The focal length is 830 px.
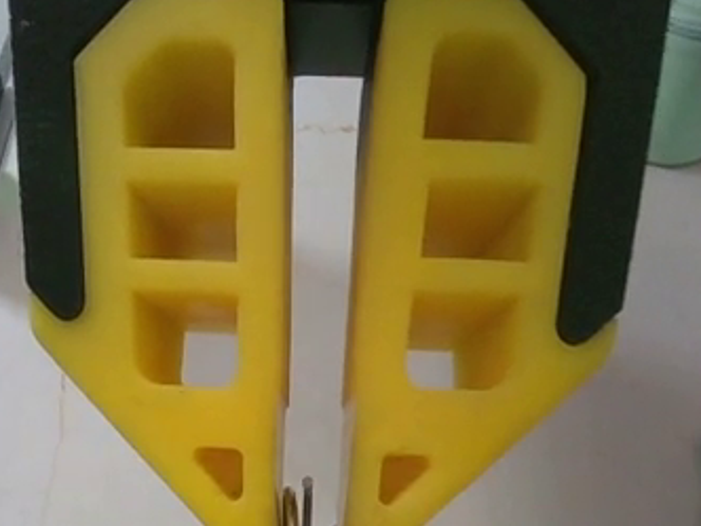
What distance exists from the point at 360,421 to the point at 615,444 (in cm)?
29.3

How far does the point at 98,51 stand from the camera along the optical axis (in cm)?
8.0

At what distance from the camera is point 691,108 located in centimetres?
46.8

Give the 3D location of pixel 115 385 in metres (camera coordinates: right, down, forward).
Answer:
(-0.024, 0.013, 0.084)

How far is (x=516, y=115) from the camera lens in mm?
87

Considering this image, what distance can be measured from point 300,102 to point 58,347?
0.44 metres

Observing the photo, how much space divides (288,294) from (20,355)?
0.29 meters

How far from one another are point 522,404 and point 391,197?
1.00 inches

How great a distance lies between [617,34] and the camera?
0.271 ft

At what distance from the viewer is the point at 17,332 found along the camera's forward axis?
359 millimetres

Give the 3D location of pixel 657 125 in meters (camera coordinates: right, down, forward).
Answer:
(0.169, -0.075, 0.479)

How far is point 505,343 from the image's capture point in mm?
88

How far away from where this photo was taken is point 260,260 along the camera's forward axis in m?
0.08

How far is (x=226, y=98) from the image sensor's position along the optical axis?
88mm

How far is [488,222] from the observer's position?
9.0 cm

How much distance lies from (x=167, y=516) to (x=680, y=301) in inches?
10.52

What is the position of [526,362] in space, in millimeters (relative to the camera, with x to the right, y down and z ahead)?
(18, 10, 86)

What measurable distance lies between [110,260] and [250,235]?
0.01 metres
